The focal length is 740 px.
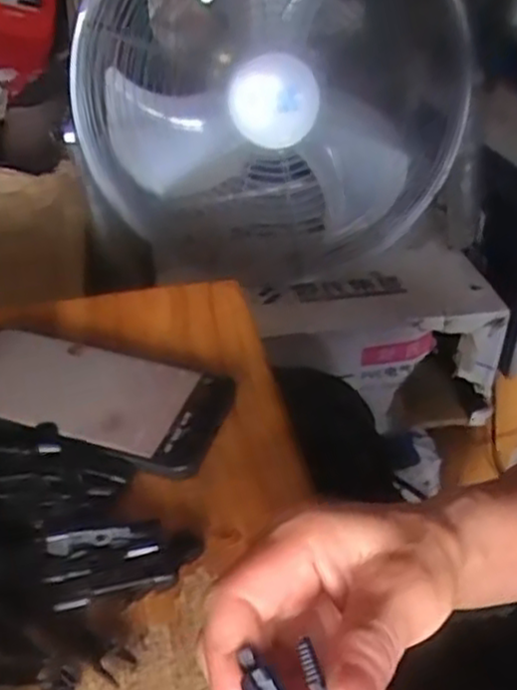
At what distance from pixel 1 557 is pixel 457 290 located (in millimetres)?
725

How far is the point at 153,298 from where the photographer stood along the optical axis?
0.517 m

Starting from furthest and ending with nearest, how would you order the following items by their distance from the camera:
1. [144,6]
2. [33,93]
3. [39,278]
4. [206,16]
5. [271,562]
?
[33,93]
[39,278]
[206,16]
[144,6]
[271,562]

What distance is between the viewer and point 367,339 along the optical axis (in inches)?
35.13

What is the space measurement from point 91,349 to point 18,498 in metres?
0.134

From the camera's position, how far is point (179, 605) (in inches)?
13.08

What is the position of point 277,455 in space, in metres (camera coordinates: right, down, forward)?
(0.010, 0.061, 0.410)

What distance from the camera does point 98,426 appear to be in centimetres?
40.6

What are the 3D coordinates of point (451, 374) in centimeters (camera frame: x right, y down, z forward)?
(25.1, 3.9, 96.0)

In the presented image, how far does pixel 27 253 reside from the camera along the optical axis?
1.107 meters

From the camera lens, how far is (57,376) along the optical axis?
441 mm

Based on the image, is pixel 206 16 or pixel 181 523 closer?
pixel 181 523

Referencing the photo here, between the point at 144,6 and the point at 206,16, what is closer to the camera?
the point at 144,6

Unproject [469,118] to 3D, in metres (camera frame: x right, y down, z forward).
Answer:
(0.247, -0.265, 0.863)

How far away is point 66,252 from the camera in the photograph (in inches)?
44.07

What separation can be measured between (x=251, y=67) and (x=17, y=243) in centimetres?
50.2

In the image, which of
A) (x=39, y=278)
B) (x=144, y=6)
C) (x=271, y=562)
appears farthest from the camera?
(x=39, y=278)

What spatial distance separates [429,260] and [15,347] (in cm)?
64.9

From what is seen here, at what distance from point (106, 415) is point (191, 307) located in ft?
0.400

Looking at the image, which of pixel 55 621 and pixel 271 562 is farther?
pixel 55 621

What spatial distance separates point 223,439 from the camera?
0.408m

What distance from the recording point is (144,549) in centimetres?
34.4

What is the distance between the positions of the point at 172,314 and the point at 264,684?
31.6cm
